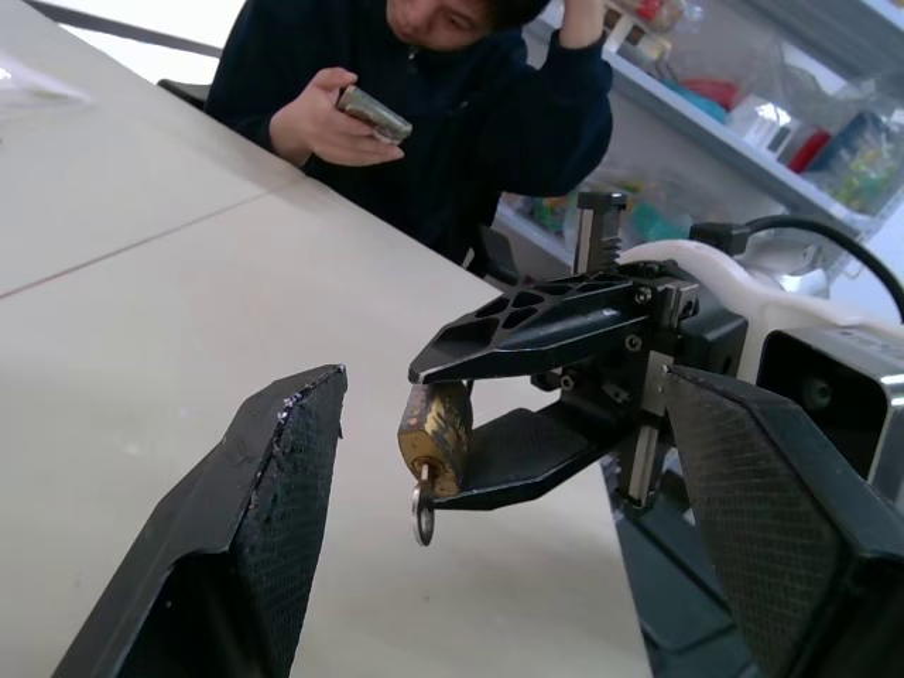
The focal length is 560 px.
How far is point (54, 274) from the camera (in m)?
0.29
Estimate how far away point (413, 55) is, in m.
0.78
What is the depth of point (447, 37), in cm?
72.7
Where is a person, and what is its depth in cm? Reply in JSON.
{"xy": [424, 100], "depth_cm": 79.4}
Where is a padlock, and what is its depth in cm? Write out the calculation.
Pixel: (437, 430)
Opposite edges: (435, 384), (435, 496)
Apparent span = 496 - 384 = 112 px
Actual span ≈ 2.5 cm
Depth = focal length × actual span / apparent span = 560 × 2.5 / 112 = 12.5 cm
